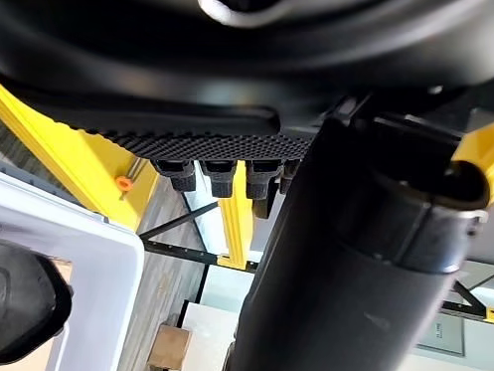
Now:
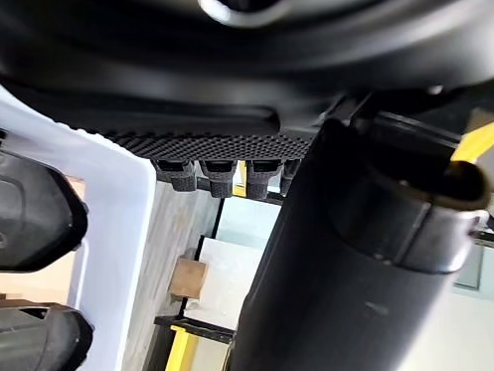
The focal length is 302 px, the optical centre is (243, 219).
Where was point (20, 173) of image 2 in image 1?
[7, 261]
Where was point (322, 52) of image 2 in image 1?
on the gripper
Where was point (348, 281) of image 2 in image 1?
on the gripper
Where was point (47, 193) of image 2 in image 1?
[33, 277]
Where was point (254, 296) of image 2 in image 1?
on the gripper
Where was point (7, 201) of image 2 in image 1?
out of view
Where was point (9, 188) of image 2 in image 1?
out of view
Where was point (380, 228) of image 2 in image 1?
on the gripper
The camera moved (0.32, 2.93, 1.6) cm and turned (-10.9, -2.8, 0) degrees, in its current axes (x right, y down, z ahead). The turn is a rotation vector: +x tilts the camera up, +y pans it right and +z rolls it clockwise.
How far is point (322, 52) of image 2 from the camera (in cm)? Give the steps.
In image 1: it moves with the camera, so can't triangulate
Depth ≈ 4.7 cm
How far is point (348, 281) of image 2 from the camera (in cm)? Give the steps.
In image 1: it moves with the camera, so can't triangulate
Depth ≈ 5.8 cm
